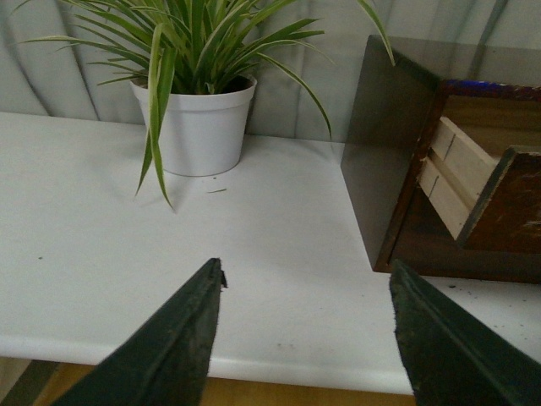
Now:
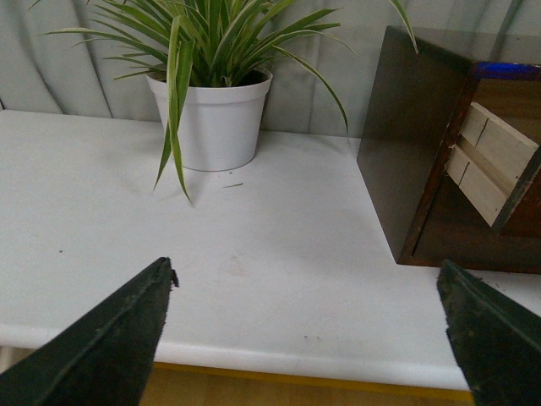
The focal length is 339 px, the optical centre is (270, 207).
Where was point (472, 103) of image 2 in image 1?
[442, 118]
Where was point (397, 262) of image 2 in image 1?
[374, 270]
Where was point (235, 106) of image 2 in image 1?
[218, 113]
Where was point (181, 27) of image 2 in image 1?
[164, 34]
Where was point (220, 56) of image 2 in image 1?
[203, 62]
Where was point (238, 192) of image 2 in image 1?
[221, 198]
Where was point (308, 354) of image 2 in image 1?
[280, 362]
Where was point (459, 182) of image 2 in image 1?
[429, 194]
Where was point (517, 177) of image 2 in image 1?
[478, 193]
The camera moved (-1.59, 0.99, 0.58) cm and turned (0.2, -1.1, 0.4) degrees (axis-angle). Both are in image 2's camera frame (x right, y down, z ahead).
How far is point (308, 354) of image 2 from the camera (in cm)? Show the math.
In image 1: (280, 362)
Lens distortion: small
With the camera's turn undone = (280, 362) rotated by (-0.2, 1.1, -0.4) degrees = (288, 363)
Shift in x = 288 − 308 = -20 px
Pixels from centre = 288 − 270 = 18 px
Depth = (focal length × move right − pixels from centre × move ahead) ÷ shift = (339 × (-1.59) − 18 × 0.58) ÷ (-20) = (-539.01 − 10.44) ÷ (-20) = -549.45 ÷ (-20) = 27.5 cm
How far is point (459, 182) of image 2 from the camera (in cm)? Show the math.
In image 1: (429, 194)
Lens distortion: small
With the camera's turn undone = (429, 194) rotated by (-0.2, 1.1, -0.4) degrees = (437, 194)
Shift in x = 437 − 459 = -22 px
Pixels from centre = 437 − 270 = 167 px
Depth = (focal length × move right − pixels from centre × move ahead) ÷ shift = (339 × (-1.59) − 167 × 0.58) ÷ (-22) = (-539.01 − 96.86) ÷ (-22) = -635.87 ÷ (-22) = 28.9 cm
